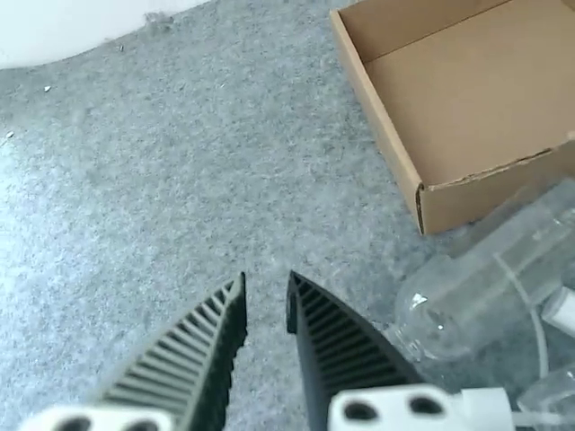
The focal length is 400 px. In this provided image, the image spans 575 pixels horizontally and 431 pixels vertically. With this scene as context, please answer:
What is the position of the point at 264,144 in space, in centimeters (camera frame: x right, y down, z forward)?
(-1.4, -5.4, 28.0)

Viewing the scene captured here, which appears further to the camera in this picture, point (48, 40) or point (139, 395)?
point (48, 40)

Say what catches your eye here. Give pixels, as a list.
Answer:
- box (386, 135)

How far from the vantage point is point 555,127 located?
228mm

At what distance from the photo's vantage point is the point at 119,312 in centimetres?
25.9

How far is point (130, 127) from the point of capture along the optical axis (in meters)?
0.337

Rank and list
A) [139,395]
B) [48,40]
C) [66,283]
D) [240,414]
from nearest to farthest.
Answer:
[139,395] → [240,414] → [66,283] → [48,40]

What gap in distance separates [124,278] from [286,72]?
185mm

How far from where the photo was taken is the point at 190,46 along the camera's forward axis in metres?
0.343

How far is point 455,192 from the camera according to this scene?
0.635 feet

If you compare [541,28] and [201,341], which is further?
[541,28]

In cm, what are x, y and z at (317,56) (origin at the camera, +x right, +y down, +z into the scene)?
(2.4, -12.1, 29.7)

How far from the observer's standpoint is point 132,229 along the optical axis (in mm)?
291

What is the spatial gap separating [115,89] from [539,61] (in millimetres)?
322

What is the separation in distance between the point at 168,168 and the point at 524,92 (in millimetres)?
239

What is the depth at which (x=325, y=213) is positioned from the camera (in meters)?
0.246

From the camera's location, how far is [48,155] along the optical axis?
0.358 meters

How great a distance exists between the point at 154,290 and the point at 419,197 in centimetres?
17.1
